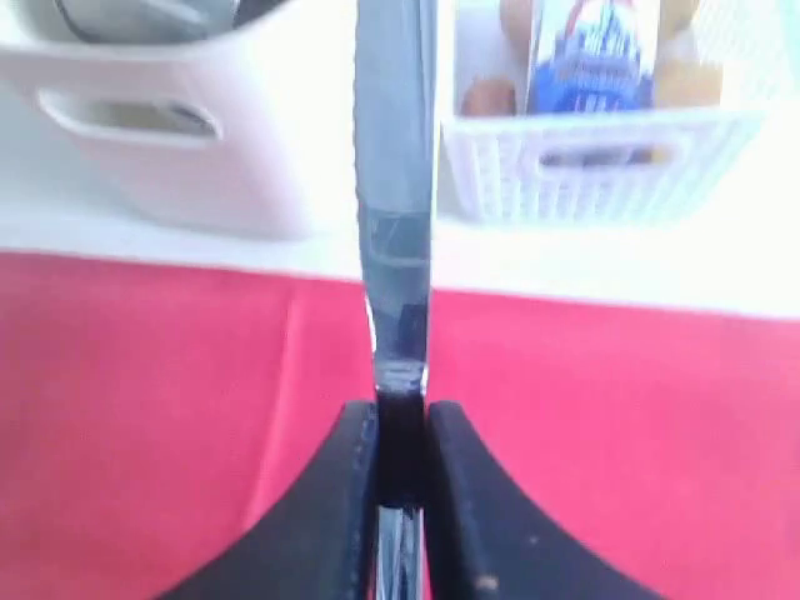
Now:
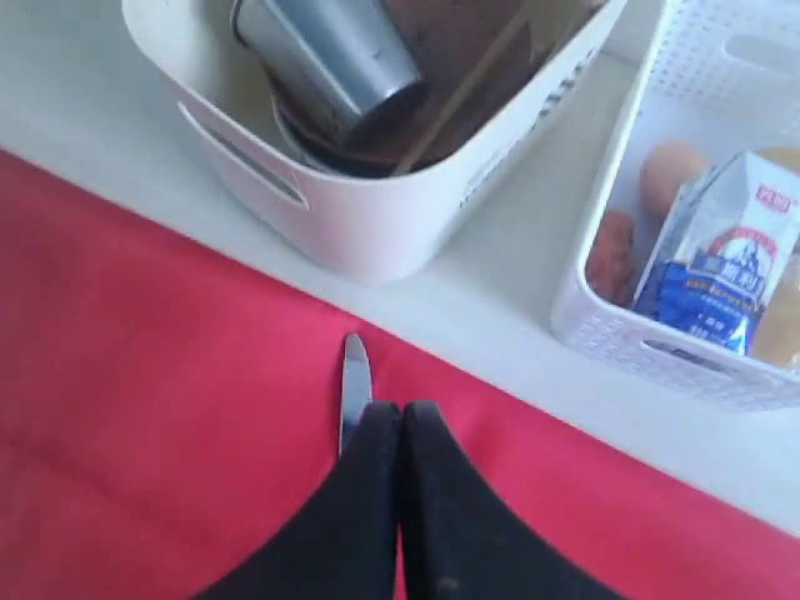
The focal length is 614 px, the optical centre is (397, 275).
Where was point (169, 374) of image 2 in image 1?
[83, 392]
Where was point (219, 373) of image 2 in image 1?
[134, 374]
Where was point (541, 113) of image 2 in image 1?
out of view
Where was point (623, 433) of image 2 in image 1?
[566, 285]
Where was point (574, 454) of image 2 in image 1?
[521, 322]
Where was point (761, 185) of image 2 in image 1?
out of view
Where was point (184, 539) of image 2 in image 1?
[133, 549]
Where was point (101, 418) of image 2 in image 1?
[23, 458]
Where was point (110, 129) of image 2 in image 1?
out of view
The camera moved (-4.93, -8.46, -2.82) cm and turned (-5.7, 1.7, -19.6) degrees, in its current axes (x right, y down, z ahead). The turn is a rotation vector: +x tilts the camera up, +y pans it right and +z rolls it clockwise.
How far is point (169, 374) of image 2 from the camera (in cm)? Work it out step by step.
In image 1: (83, 392)
Lens distortion: small
Without the rotation = (83, 392) rotated by (5.7, -1.7, 19.6) degrees = (51, 216)
Disparity in y = 216 − 374 = -158 px
Pixels from centre = 216 − 275 = -59 px
Depth = (focal length × move down − pixels from centre × move ahead) ÷ disparity = (614 × (-8.46) − (-59) × (-2.82)) ÷ (-158) = (-5194.44 − 166.38) ÷ (-158) = -5360.82 ÷ (-158) = 33.9 cm
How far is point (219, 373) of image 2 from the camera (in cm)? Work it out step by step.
In image 1: (134, 374)
Lens distortion: small
Without the rotation = (134, 374) rotated by (5.7, -1.7, 19.6) degrees = (106, 217)
Disparity in y = 217 − 373 = -156 px
Pixels from centre = 217 − 275 = -58 px
Depth = (focal length × move down − pixels from centre × move ahead) ÷ disparity = (614 × (-8.46) − (-58) × (-2.82)) ÷ (-156) = (-5194.44 − 163.56) ÷ (-156) = -5358 ÷ (-156) = 34.3 cm
